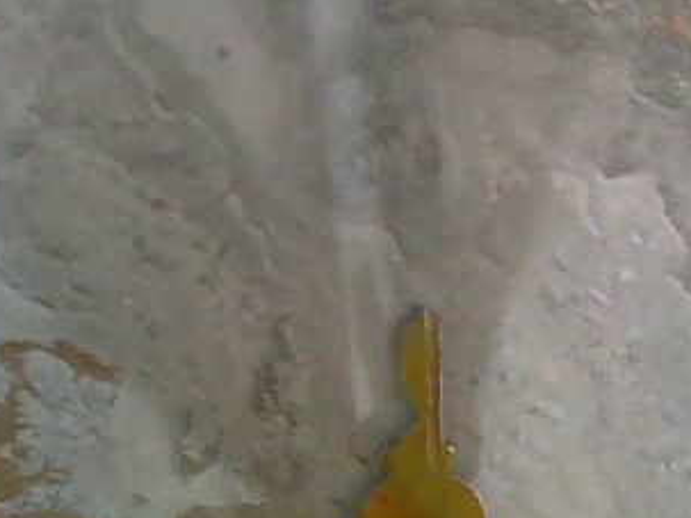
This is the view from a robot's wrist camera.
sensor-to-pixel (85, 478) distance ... 3.4 inches.
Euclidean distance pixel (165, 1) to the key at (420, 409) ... 1.8 inches.
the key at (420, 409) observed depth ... 3.5 inches.
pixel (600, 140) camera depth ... 3.3 inches.
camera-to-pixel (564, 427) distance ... 3.7 inches.
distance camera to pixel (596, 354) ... 3.6 inches.
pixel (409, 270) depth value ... 3.4 inches.
